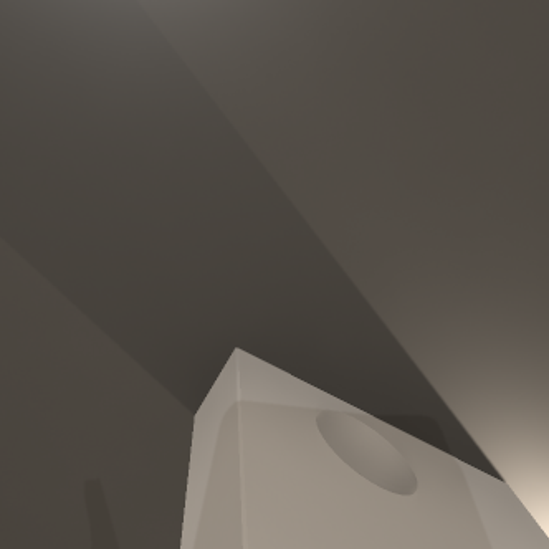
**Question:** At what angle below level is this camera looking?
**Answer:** Approx. 73 degrees

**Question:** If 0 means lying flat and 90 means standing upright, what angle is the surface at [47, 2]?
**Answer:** Approx. 0 degrees

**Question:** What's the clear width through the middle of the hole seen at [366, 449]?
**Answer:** Approx. 1 inch

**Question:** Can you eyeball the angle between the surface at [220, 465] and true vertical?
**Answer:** Approx. 0 degrees

